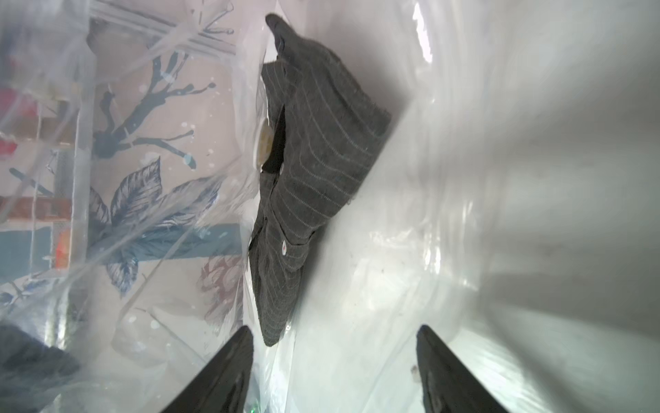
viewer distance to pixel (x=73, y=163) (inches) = 17.5
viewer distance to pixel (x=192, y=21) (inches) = 22.9
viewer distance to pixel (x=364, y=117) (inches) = 4.9
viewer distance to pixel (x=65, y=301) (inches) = 19.5
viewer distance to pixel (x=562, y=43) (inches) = 3.0
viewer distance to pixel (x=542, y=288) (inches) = 3.2
